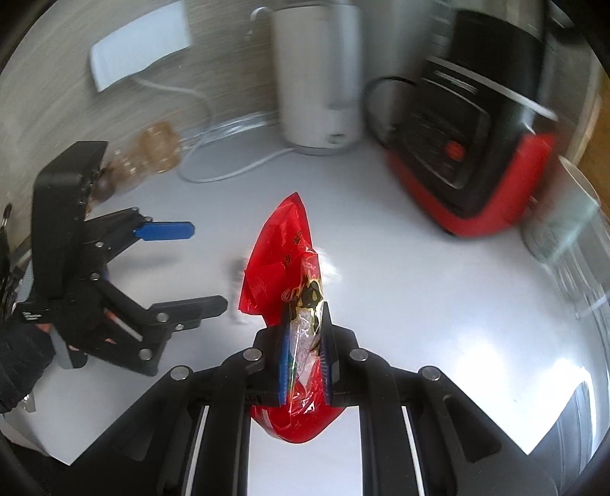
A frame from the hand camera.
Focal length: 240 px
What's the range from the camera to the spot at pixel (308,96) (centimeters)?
28.4 cm
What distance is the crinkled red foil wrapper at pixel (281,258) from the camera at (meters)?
0.106 m
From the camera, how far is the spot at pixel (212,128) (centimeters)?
42.0 cm
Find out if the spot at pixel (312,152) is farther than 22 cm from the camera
yep
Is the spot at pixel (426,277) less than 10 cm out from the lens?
nope
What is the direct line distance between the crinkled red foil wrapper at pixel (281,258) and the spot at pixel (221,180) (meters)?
0.295 m
